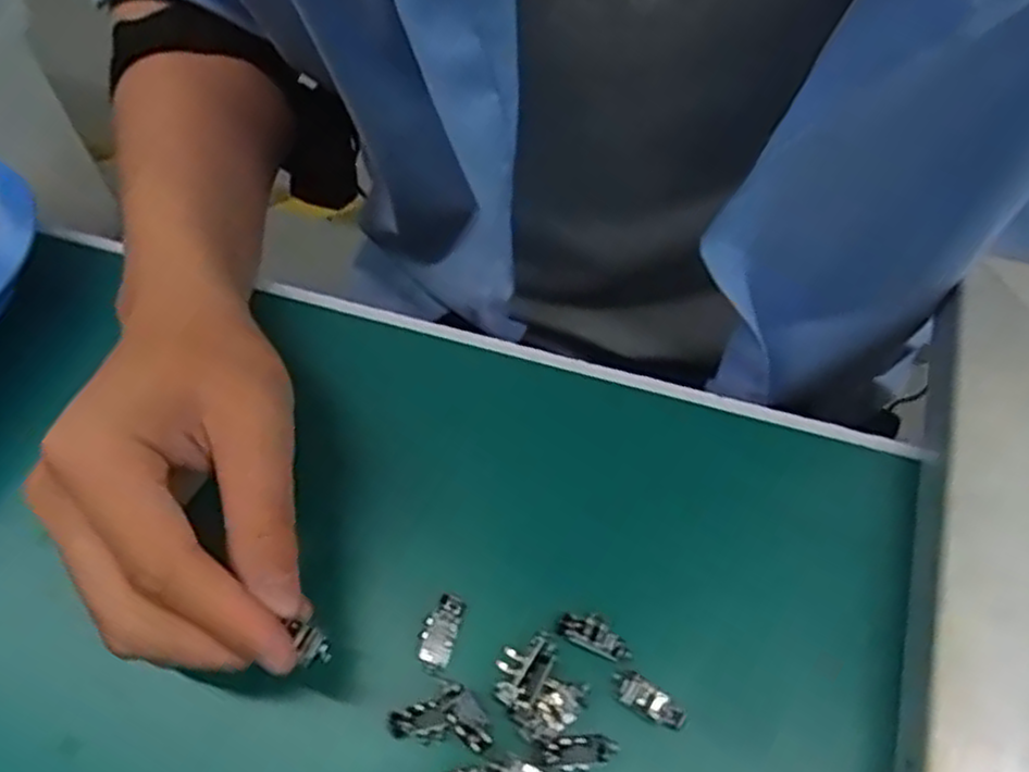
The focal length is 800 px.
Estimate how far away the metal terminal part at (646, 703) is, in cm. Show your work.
Endpoints: (614, 677), (685, 721)
True size ≈ 2.8 cm
Size in the image = √((685 − 614)² + (721 − 677)²) = 84 px
Depth = focal length × true size ÷ size in the image = 800 × 2.8 ÷ 84 = 26.7 cm
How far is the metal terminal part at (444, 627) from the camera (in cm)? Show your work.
Endpoints: (453, 594), (427, 667)
True size ≈ 2.7 cm
Size in the image = √((453 − 427)² + (667 − 594)²) = 77 px
Depth = focal length × true size ÷ size in the image = 800 × 2.7 ÷ 77 = 28.1 cm
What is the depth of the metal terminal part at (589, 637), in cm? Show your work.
Endpoints: (556, 622), (631, 657)
True size ≈ 2.9 cm
Size in the image = √((631 − 556)² + (657 − 622)²) = 83 px
Depth = focal length × true size ÷ size in the image = 800 × 2.9 ÷ 83 = 28.0 cm
